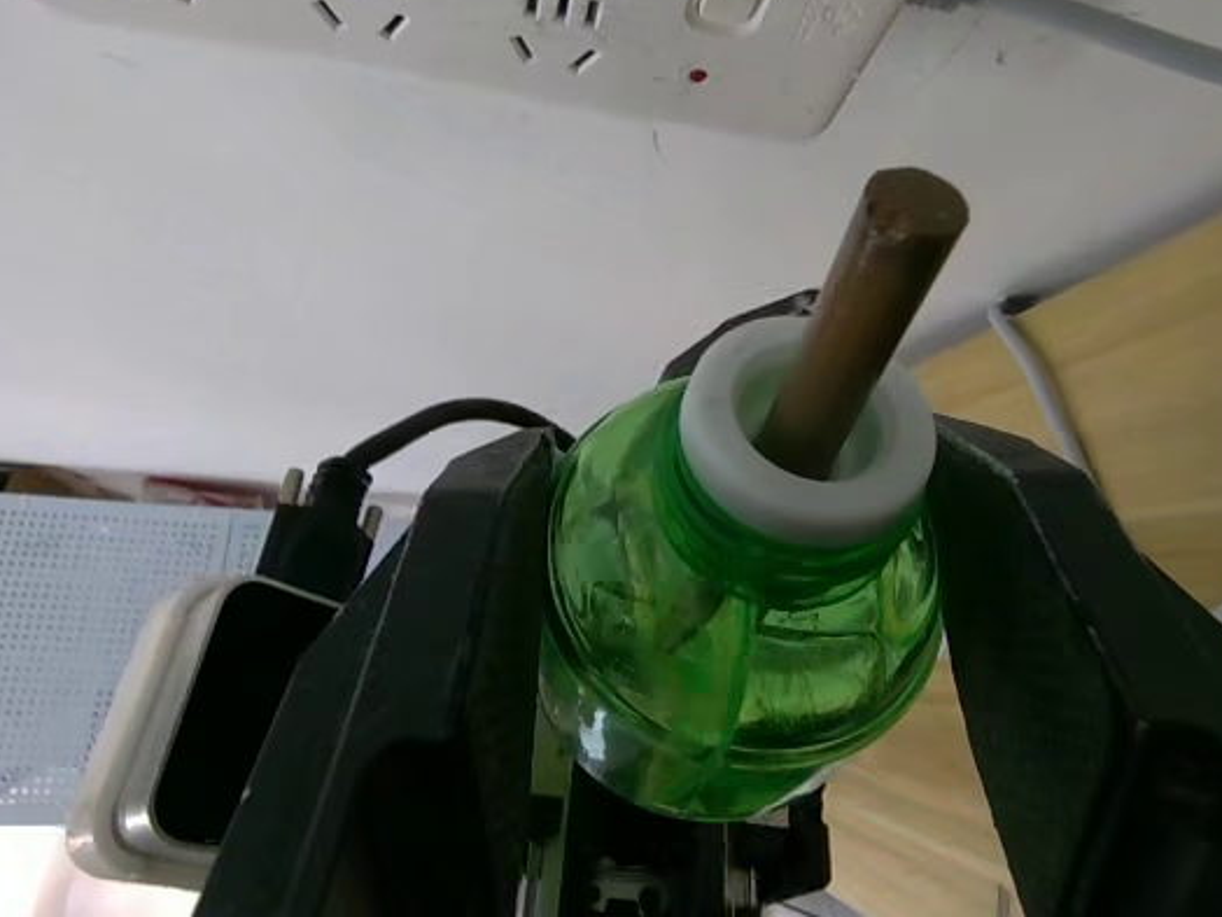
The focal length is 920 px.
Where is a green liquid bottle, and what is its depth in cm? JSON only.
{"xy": [742, 626], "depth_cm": 8.1}
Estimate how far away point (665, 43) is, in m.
0.213
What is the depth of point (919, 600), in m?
0.087
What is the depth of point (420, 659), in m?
0.062
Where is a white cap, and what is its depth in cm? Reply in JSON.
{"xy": [882, 467], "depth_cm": 7.8}
